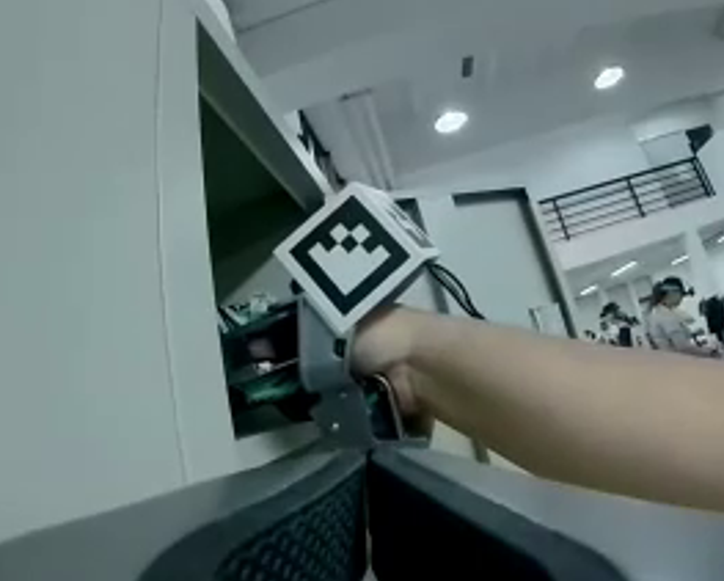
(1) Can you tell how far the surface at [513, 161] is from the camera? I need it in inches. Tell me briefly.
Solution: Estimated at 245.5 inches.
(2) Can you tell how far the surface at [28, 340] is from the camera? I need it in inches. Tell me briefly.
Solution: Estimated at 2.7 inches.
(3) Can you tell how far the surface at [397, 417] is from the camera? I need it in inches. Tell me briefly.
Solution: Estimated at 10.4 inches.
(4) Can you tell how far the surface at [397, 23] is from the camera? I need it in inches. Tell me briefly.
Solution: Estimated at 46.7 inches.
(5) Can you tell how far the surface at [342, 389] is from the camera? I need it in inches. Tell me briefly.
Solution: Estimated at 10.0 inches.
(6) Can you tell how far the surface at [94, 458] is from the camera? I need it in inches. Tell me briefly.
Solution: Estimated at 3.0 inches.
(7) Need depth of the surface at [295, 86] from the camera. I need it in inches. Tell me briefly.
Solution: 52.0 inches from the camera.
